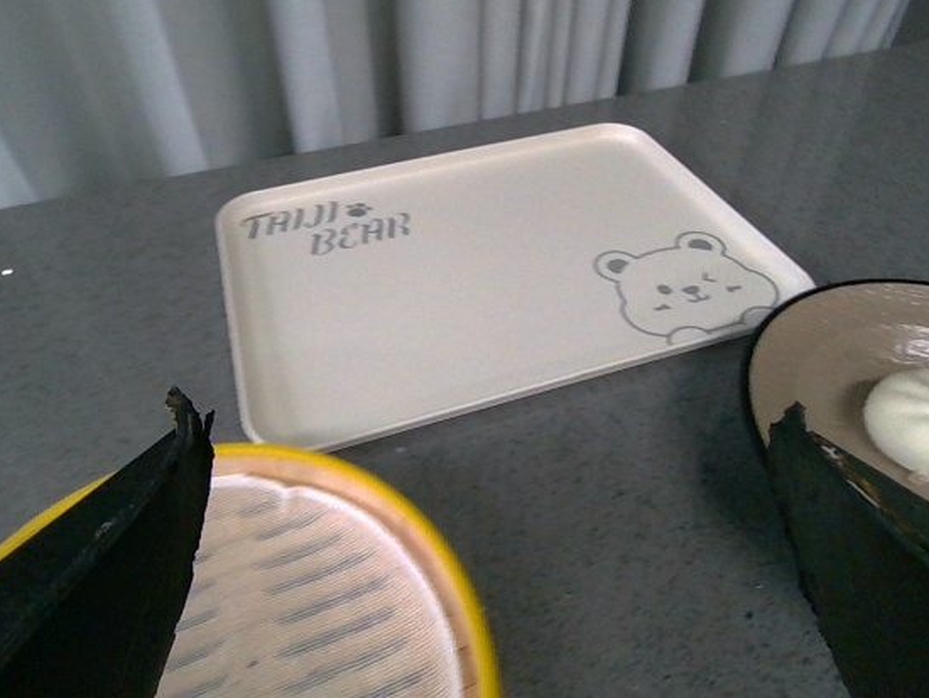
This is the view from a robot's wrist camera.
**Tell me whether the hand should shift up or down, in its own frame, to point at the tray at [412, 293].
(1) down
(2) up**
(1)

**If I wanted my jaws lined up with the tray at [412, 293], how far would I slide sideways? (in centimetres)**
1.5 cm left.

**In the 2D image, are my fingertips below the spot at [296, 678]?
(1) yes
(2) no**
(2)

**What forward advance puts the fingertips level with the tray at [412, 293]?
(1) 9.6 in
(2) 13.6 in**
(2)

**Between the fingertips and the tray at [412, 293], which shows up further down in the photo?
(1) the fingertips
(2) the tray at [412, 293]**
(1)

